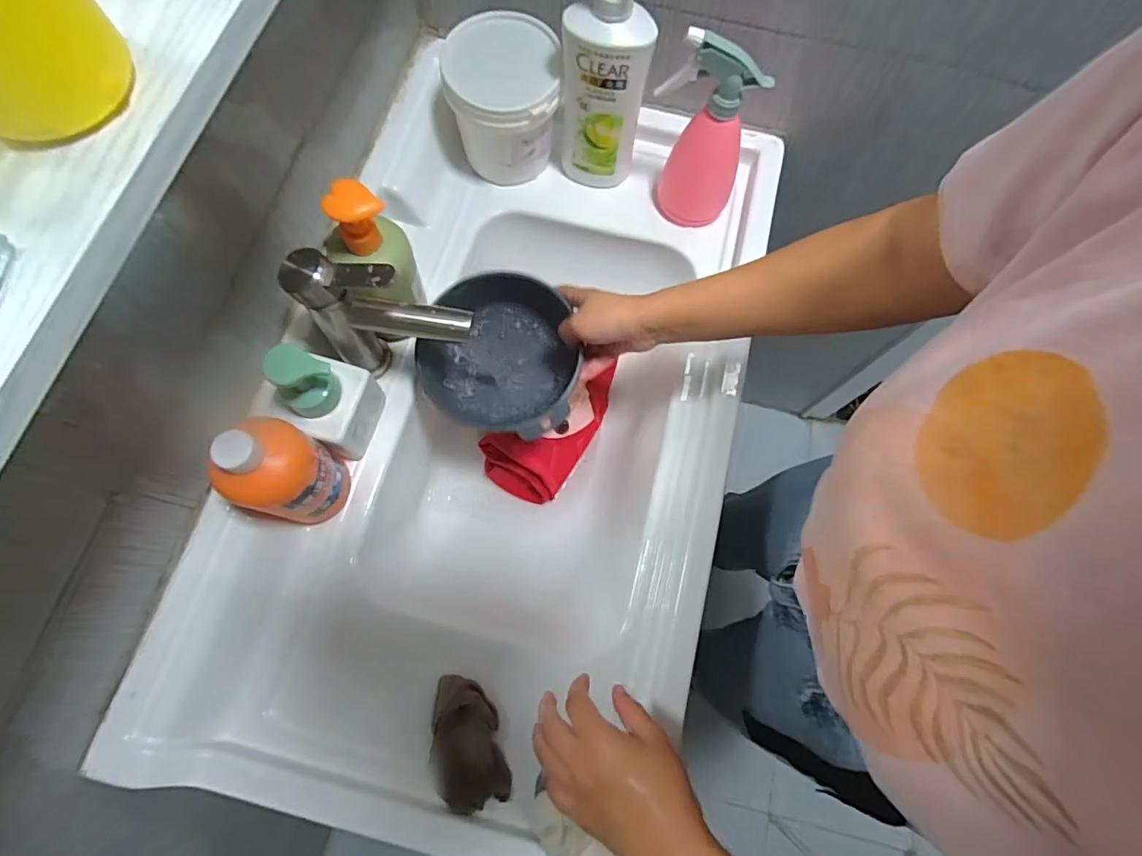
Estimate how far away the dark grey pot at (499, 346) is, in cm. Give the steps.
Endpoints: (414, 356), (582, 356)
Actual size ≈ 17.5 cm
Apparent size = 582 - 414 = 168 px
Focal length ≈ 540 px
Distance = focal length × actual size / apparent size = 540 × 17.5 / 168 = 56.2 cm
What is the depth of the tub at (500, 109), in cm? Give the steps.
Endpoints: (500, 11), (500, 185)
Actual size ≈ 19.8 cm
Apparent size = 185 - 11 = 174 px
Distance = focal length × actual size / apparent size = 540 × 19.8 / 174 = 61.4 cm
